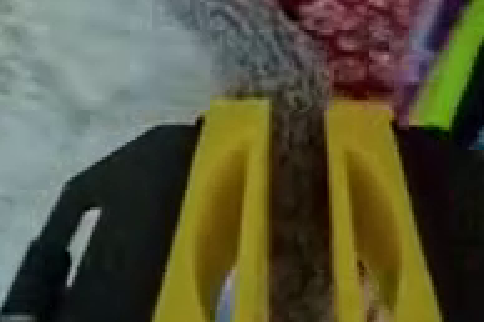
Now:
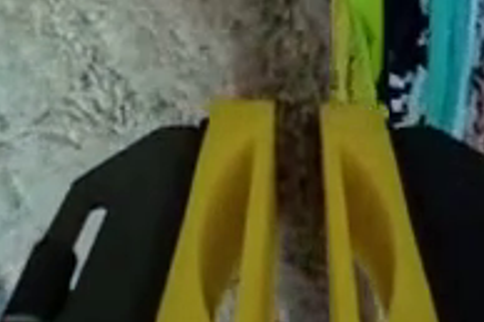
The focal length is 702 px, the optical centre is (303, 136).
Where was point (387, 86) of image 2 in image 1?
hidden
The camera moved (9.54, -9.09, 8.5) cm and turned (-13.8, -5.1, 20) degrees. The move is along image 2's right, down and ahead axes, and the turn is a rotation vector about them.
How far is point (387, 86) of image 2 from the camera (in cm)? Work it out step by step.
Same point in image 1: hidden, so can't triangulate
Depth by eye ~ 57.6 cm
